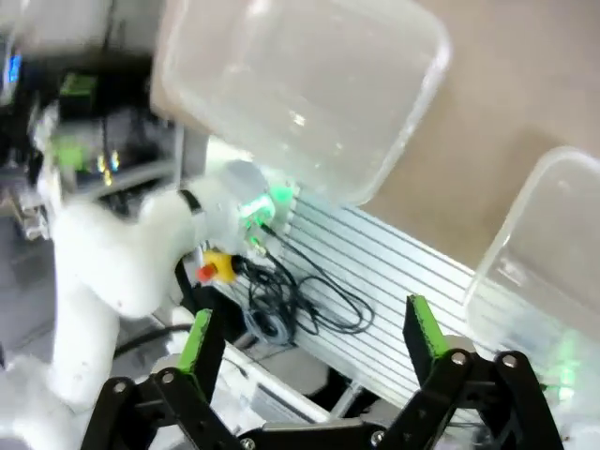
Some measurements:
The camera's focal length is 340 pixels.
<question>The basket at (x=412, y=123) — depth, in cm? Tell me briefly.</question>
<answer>Looks like 26.7 centimeters.</answer>
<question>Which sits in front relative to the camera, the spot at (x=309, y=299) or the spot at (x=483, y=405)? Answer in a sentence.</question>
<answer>The spot at (x=483, y=405) is closer to the camera.</answer>
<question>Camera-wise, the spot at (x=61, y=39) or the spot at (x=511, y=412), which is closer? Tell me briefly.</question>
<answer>Closer: the spot at (x=511, y=412)</answer>
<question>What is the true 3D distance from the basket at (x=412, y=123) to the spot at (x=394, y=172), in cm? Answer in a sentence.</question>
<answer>The distance is about 12.6 centimeters.</answer>
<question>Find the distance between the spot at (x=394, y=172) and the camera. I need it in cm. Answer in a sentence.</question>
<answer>The spot at (x=394, y=172) sits about 39.1 centimeters away.</answer>
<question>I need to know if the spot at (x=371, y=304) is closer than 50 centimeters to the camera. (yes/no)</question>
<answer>no</answer>
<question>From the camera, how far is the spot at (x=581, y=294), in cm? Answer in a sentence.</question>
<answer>It's 29.9 centimeters away.</answer>
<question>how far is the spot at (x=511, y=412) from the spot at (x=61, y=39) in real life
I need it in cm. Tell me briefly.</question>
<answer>Somewhere around 266.2 centimeters.</answer>
